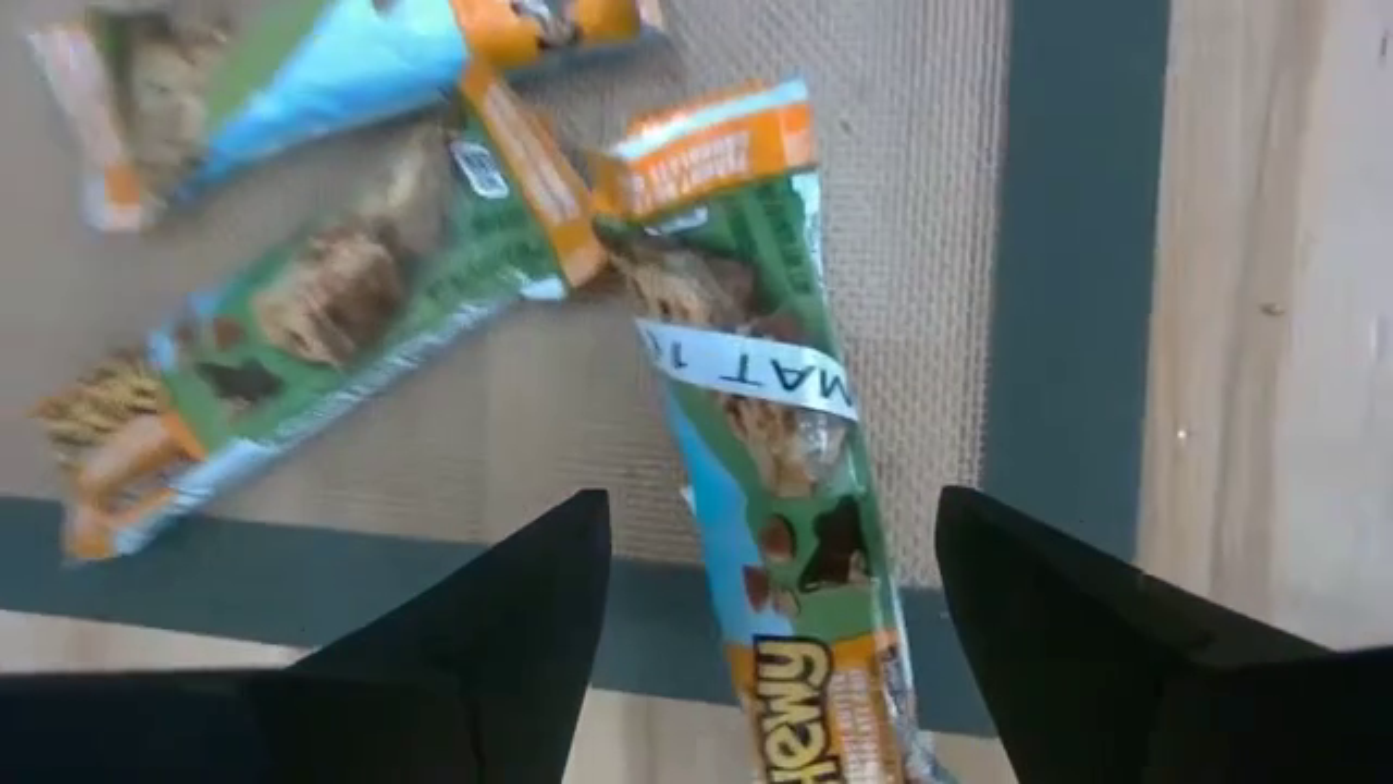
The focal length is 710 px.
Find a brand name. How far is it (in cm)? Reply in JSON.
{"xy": [791, 717], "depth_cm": 11.2}
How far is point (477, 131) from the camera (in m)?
0.13
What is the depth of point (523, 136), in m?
0.13
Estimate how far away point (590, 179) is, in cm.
13.5
